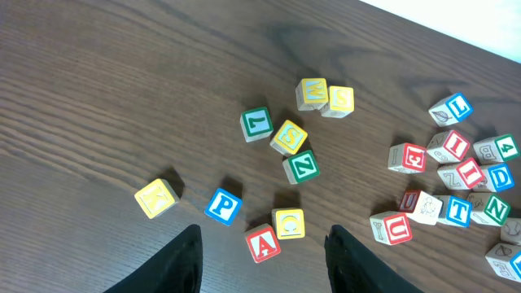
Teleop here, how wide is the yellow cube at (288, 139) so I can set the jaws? 3.0 cm
